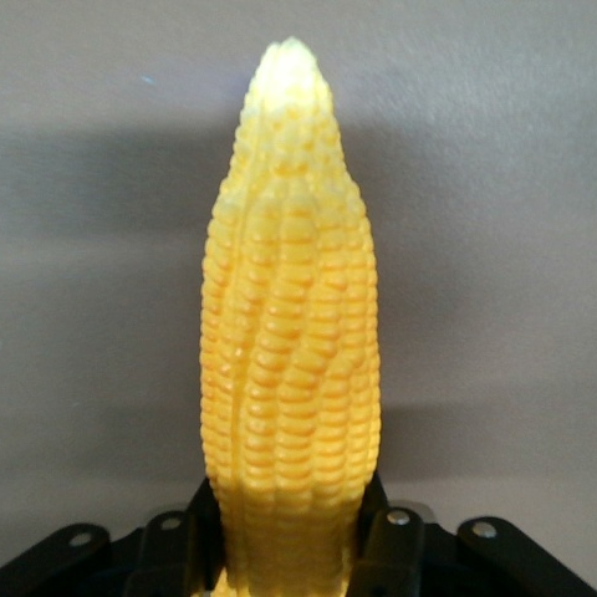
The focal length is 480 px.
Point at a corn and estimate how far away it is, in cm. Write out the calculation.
Location: (290, 360)
Endpoints: (202, 319), (376, 316)
Size in pixels = sqrt((376 - 202)**2 + (319 - 316)**2) = 174 px
Real size ~ 4.1 cm
Depth = focal length * real size / size in pixels = 480 * 4.1 / 174 = 11.3 cm
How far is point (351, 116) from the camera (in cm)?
12.9
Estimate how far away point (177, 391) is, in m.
0.155
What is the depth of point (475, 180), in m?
0.133
